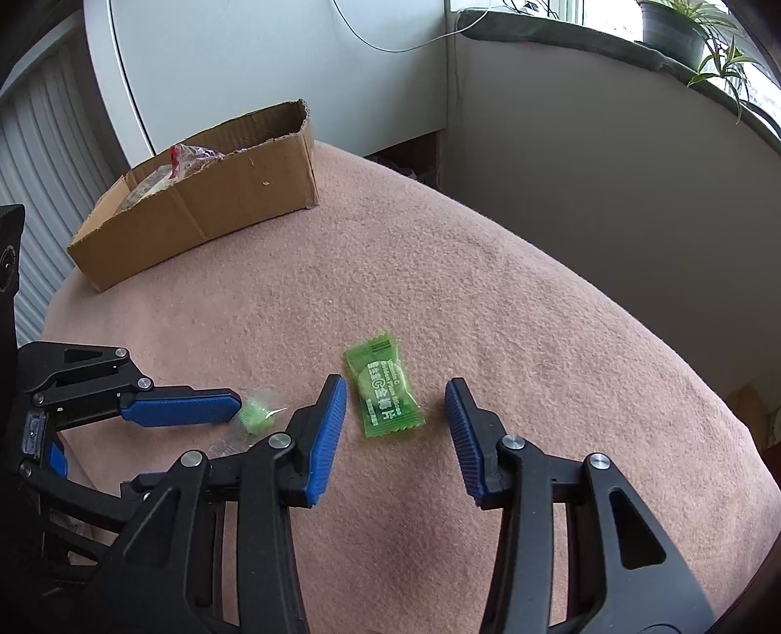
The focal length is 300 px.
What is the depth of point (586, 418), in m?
0.111
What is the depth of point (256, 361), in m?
0.145
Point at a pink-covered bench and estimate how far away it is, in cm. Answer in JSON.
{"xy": [537, 303], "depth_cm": 15.3}
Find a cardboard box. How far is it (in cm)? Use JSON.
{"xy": [205, 195], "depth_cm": 17.9}
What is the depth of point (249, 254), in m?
0.197
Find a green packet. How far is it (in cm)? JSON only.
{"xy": [383, 390], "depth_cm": 12.7}
